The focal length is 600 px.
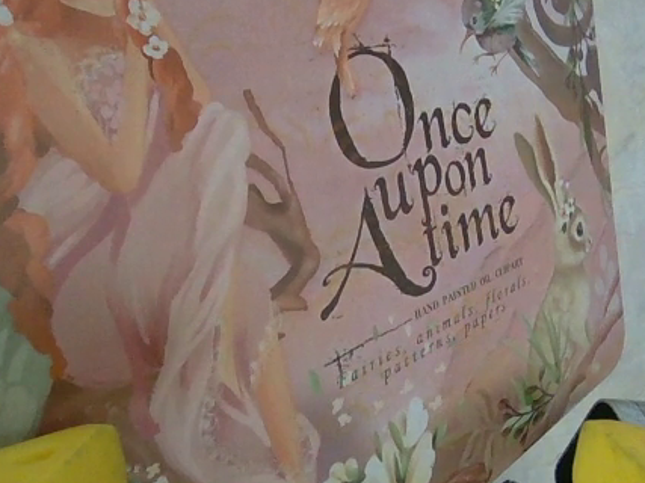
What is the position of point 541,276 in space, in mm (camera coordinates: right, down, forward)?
(65, 11, 174)

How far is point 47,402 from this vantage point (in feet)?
0.30

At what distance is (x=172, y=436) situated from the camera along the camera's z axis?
4.12 inches

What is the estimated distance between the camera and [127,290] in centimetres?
9.8

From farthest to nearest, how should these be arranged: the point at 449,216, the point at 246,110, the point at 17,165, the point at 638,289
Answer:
1. the point at 638,289
2. the point at 449,216
3. the point at 246,110
4. the point at 17,165

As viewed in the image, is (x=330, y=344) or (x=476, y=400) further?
(x=476, y=400)

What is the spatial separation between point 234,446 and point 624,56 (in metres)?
0.39

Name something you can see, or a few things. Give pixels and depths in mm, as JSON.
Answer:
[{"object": "tin", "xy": [322, 168], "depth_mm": 122}]

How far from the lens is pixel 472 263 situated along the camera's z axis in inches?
6.04

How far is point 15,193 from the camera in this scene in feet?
0.28

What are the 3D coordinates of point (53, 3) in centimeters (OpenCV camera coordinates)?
(-4.0, -3.6, 8.9)

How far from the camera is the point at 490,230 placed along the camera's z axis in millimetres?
157

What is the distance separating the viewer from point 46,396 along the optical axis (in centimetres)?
9.1

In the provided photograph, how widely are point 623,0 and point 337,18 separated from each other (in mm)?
350

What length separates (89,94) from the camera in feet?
0.30

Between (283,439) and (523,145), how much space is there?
104 millimetres

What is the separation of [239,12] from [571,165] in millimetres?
121

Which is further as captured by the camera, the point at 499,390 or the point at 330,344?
the point at 499,390
